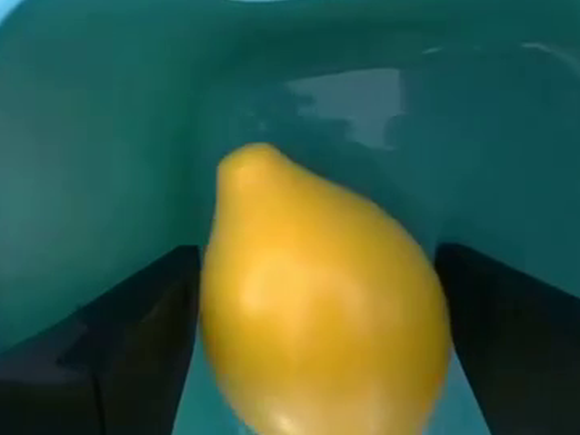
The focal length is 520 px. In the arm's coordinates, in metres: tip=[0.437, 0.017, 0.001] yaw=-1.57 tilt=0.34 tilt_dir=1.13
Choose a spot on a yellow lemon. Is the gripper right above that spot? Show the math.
Yellow lemon: pixel (326, 311)
Spot straight below the gripper: (320, 263)
Offset right in the image ≈ 0.007 m
Offset up in the image ≈ 0.003 m
Image right, in the arm's axes = (cos(yaw), sin(yaw)) = (cos(-1.57), sin(-1.57)) = (0.001, -1.000)
Image up, in the arm's axes = (-sin(yaw), cos(yaw)) = (1.000, 0.001)
Move = offset right × image right + offset up × image up = 0.007 × (0.001, -1.000) + 0.003 × (1.000, 0.001) = (0.003, -0.007) m
Target = tip + move = (0.437, 0.017) + (0.003, -0.007) = (0.440, 0.010) m
Length of the move = √(0.003² + (-0.007)²) = 0.008 m
Lined up (within 0.02 m)? 0.008 < 0.02, so yes
